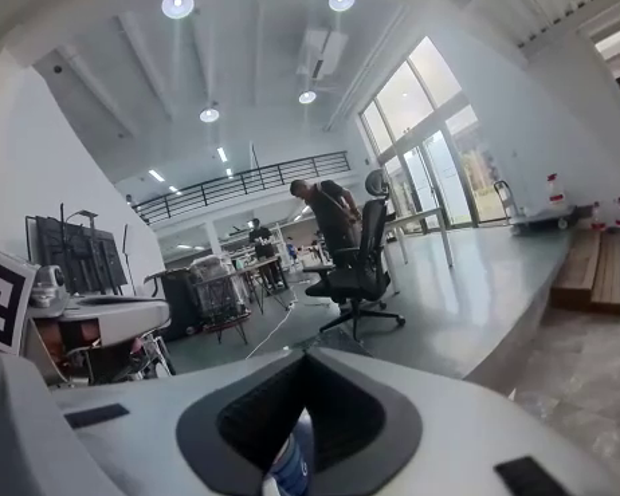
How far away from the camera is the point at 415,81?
3152 millimetres

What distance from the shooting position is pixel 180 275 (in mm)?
2422

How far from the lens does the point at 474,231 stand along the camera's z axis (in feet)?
10.029

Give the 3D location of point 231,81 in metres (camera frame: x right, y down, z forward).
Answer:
(-1.764, -3.739, 3.590)

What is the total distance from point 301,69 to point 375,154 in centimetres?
286.2

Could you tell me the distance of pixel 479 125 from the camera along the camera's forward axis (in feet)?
8.128

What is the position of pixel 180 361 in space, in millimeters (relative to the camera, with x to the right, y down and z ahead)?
(-1266, 1115, 1642)

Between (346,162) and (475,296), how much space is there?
567.7 centimetres

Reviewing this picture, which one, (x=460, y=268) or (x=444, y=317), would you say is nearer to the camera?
(x=444, y=317)

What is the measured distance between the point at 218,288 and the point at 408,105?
16.511ft

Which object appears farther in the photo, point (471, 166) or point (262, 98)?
point (262, 98)

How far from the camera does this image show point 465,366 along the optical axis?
0.752m

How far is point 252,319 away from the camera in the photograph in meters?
2.403

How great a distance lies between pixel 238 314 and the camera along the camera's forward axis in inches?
96.46

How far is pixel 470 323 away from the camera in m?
1.019

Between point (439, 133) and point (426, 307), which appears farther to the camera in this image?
point (439, 133)

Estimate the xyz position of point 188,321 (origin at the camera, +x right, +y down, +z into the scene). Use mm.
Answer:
(-1613, 977, 2382)

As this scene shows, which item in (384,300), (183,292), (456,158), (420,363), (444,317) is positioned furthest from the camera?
(456,158)

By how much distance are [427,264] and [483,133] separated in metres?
2.524

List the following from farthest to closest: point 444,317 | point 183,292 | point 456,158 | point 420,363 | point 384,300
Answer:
point 456,158
point 183,292
point 384,300
point 444,317
point 420,363

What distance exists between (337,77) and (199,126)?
3.779 meters

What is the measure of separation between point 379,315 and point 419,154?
12.993 feet

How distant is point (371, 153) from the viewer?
5076 millimetres
